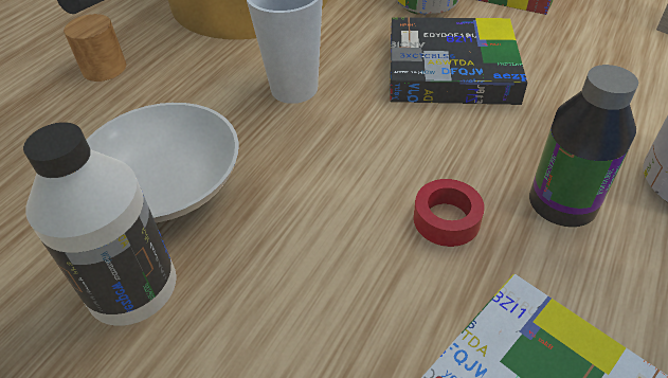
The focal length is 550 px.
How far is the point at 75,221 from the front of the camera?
30.1 cm

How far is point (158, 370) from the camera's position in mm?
353

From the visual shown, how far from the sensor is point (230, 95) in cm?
53.9

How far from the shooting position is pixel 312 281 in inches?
15.49

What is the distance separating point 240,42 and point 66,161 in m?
0.349

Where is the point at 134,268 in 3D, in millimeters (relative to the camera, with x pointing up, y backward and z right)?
(-49, -342, -123)

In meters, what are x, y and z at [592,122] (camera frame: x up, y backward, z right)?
(0.043, -0.355, 0.166)

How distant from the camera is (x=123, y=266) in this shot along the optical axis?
0.334 m

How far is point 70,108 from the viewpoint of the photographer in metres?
0.534

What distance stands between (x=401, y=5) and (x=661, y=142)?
0.323m

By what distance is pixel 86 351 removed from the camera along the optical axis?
1.192 feet

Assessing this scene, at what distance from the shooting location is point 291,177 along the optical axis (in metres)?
0.462

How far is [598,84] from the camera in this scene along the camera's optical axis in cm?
34.4

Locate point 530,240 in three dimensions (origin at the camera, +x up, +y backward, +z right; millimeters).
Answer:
(-38, -411, 145)
